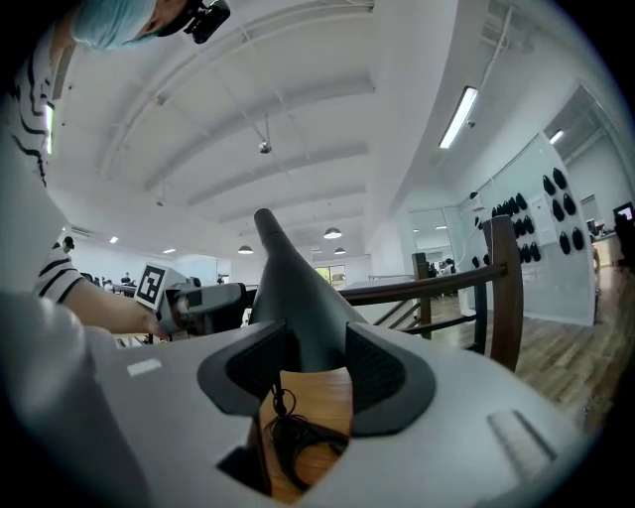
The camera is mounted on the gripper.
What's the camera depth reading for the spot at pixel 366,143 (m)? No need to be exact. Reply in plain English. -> 2.9 m.
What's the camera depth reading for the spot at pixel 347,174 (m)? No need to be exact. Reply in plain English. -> 3.8 m, roughly.
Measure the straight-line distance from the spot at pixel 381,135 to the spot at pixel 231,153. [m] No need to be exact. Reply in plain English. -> Looks like 3.1 m.
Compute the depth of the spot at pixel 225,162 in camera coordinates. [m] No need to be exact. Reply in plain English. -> That's 3.0 m.
